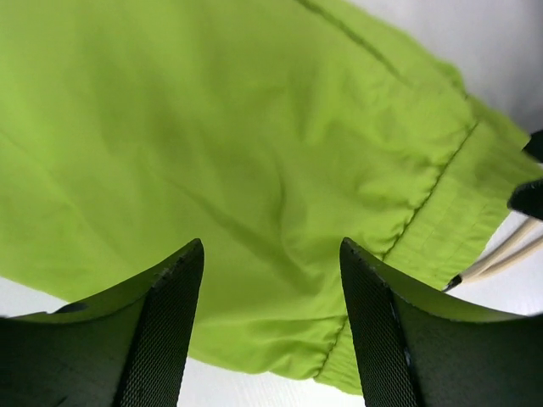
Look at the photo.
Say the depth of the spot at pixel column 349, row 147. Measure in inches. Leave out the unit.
8.3
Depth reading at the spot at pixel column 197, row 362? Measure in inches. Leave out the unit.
10.2
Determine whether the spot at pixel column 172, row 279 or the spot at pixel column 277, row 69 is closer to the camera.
spot at pixel column 172, row 279
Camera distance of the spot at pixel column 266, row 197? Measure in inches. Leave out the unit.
8.7
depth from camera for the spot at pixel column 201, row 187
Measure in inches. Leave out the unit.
8.7
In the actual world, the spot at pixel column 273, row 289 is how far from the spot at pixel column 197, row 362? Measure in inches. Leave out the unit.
3.8
